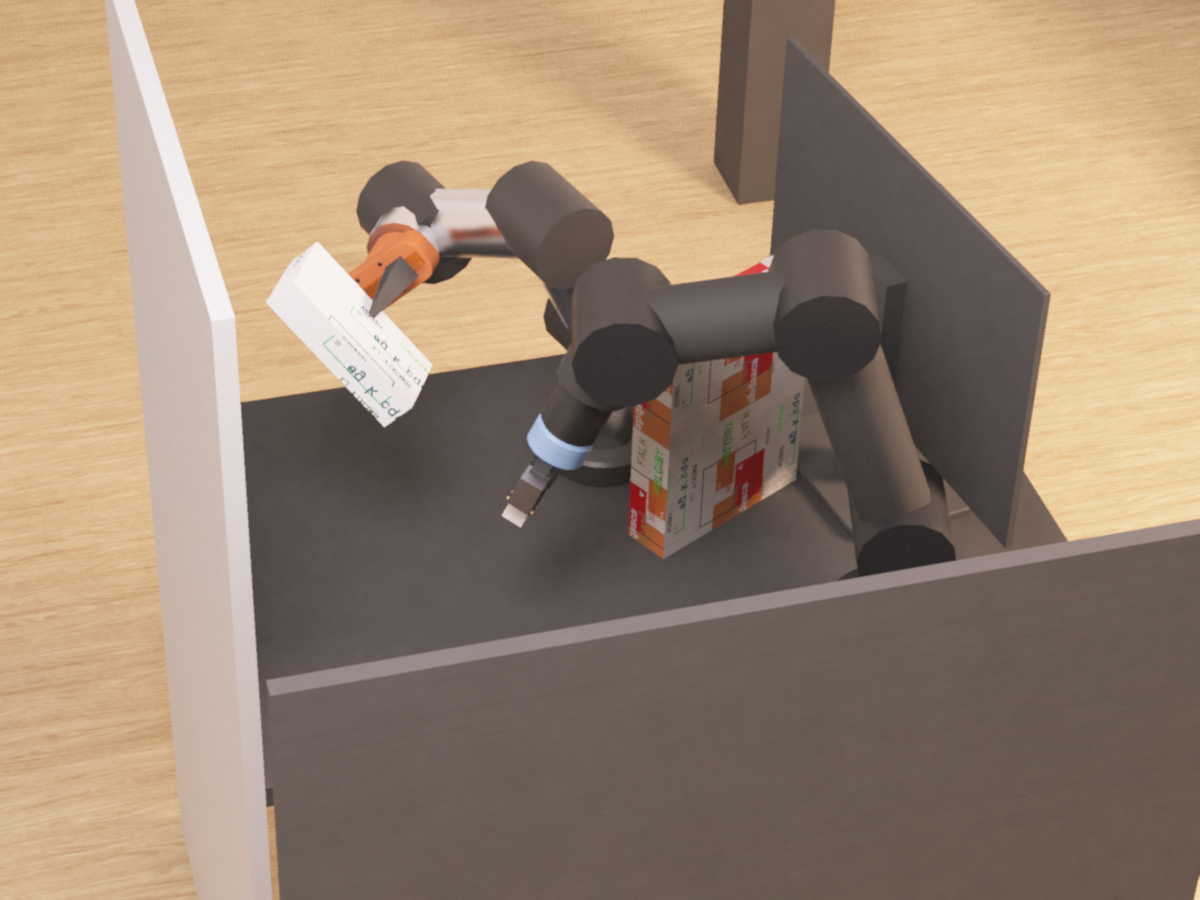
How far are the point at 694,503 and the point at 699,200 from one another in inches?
72.37

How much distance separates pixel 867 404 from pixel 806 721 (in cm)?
33.3

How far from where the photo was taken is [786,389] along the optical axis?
3.09m

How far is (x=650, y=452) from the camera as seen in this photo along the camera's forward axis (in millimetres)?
3017

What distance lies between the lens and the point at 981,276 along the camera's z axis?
287.3 cm

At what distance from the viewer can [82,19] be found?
17.247 ft

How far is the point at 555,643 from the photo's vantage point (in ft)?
8.18

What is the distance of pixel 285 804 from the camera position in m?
2.52

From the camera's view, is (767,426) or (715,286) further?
(767,426)

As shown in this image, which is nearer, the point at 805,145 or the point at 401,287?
the point at 401,287

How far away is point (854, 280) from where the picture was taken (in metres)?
2.70

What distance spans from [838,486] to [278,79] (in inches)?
87.71

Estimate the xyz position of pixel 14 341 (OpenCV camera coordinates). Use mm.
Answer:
(-921, -171, 4481)

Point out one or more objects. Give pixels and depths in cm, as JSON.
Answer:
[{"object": "box", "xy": [350, 334], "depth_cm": 285.3}]

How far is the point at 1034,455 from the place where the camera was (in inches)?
170.43

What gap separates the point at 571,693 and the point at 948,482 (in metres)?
0.68

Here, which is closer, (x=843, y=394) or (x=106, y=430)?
(x=843, y=394)

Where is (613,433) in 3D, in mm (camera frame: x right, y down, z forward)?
(15, -18, 3161)
